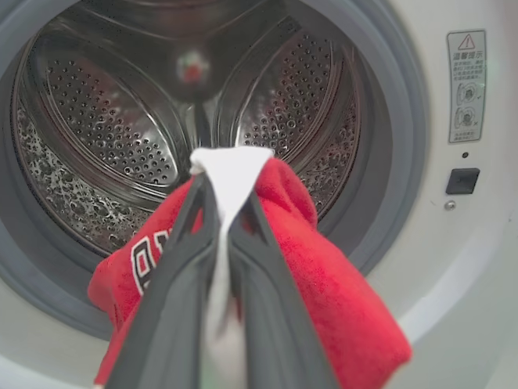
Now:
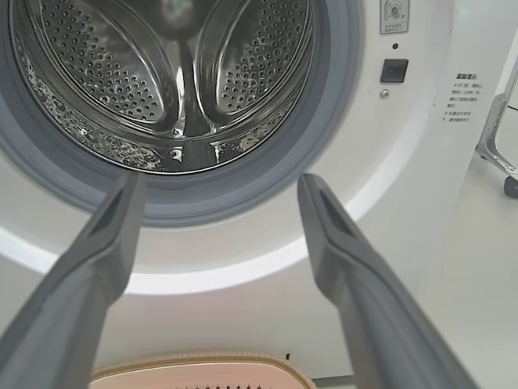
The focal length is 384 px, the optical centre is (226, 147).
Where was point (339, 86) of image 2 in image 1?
[400, 202]
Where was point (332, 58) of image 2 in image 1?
[392, 172]
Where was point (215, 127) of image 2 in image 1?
hidden
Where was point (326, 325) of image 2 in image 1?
out of view
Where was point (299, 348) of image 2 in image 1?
out of view
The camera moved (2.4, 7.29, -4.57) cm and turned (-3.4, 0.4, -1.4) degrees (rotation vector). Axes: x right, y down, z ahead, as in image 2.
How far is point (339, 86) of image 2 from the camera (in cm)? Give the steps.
Match in image 1: (400, 202)
Lens distortion: small
Without the rotation = (400, 202) rotated by (3.4, -0.4, 1.4) degrees = (394, 183)
Shift in y = 183 - 86 = 97 px
Pixels from centre = 183 - 147 = 36 px
Depth = (focal length * move down - pixels from centre * move ahead) / shift = (384 * 7.29 - 36 * (-4.57)) / 97 = (2799.36 - (-164.52)) / 97 = 2963.88 / 97 = 30.6 cm
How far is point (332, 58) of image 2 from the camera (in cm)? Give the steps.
Match in image 1: (392, 172)
Lens distortion: small
Without the rotation = (392, 172) rotated by (3.4, -0.4, 1.4) degrees = (388, 153)
Shift in y = 153 - 58 = 95 px
Pixels from centre = 153 - 147 = 6 px
Depth = (focal length * move down - pixels from centre * move ahead) / shift = (384 * 7.29 - 6 * (-4.57)) / 95 = (2799.36 - (-27.42)) / 95 = 2826.78 / 95 = 29.8 cm
